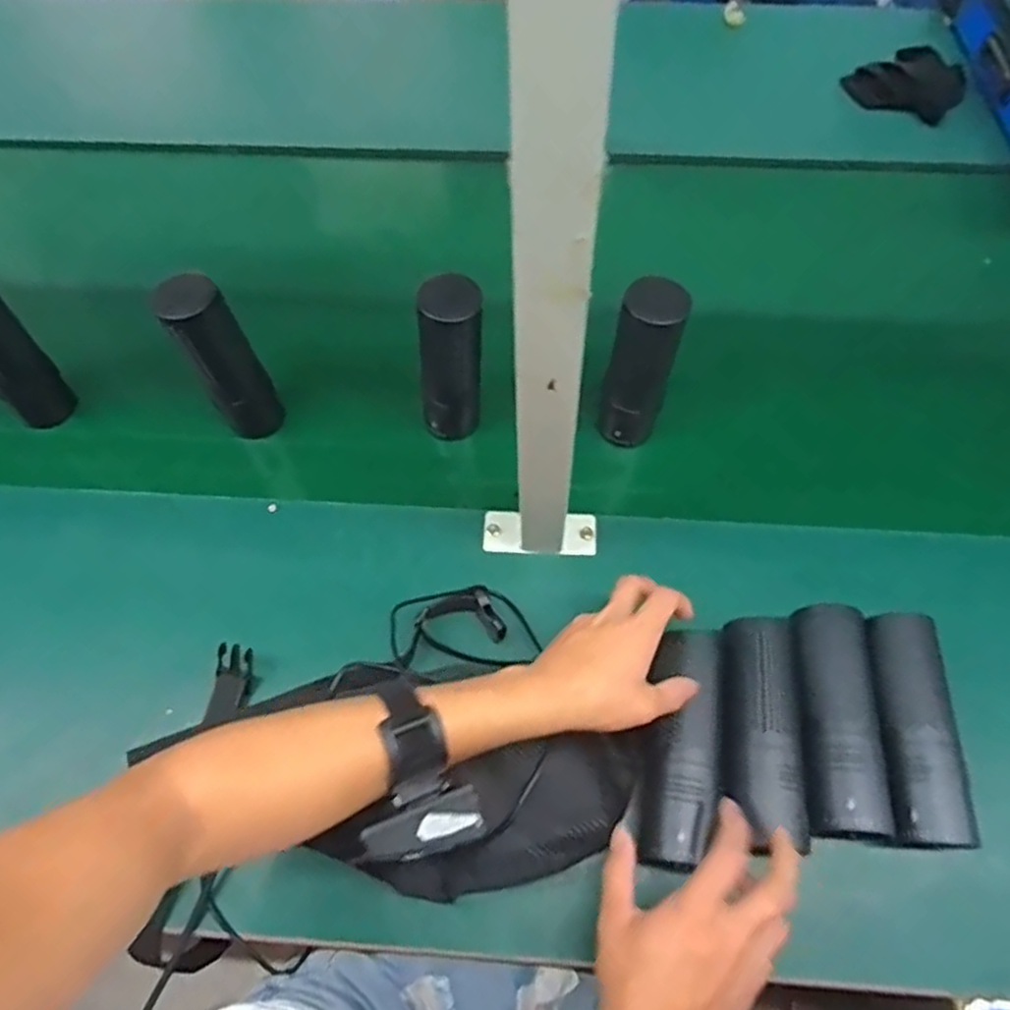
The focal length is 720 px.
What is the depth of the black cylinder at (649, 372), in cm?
62.4
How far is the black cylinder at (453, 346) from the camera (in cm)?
63.8
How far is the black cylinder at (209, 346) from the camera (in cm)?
63.9
